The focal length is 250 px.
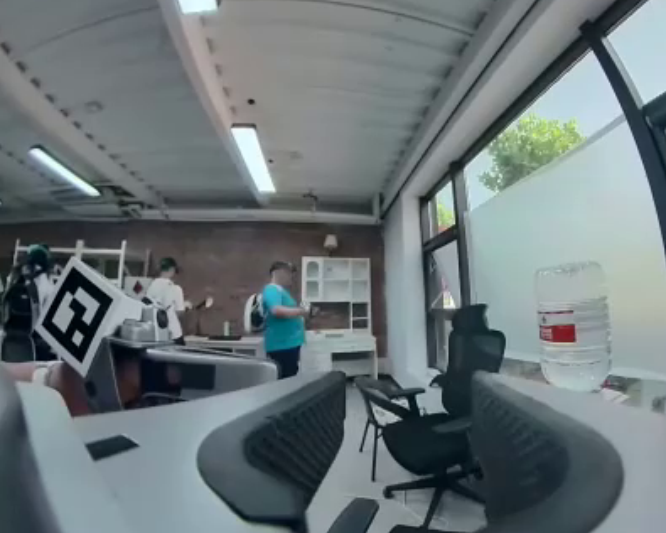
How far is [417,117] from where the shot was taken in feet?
7.332

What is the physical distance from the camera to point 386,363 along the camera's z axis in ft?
14.108

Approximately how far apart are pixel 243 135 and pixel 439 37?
1832 millimetres

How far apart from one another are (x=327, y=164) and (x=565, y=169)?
2.820m

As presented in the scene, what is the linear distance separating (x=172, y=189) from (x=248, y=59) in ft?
10.630

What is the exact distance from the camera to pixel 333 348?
12.779 feet

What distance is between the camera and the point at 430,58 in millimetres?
1525

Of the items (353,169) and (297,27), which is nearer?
(297,27)

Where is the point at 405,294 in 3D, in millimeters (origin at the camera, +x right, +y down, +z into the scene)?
(989, 398, 3426)

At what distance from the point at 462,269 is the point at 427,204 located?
4.775 feet

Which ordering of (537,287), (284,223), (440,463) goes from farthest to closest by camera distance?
(284,223)
(440,463)
(537,287)

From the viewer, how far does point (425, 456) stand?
1078mm

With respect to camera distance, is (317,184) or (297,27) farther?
(317,184)

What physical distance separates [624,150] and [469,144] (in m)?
1.570

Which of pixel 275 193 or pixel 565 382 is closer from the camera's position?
pixel 565 382

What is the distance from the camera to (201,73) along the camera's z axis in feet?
5.365

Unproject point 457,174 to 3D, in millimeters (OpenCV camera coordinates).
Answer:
(1315, -1000, 2406)

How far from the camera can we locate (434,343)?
3.296m

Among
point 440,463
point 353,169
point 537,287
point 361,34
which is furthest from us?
point 353,169

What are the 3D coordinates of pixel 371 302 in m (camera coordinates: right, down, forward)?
(0.663, 0.642, 4.430)

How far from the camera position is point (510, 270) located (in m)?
1.709

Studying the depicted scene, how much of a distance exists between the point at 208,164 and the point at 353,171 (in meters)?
2.061

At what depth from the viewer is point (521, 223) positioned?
1536mm
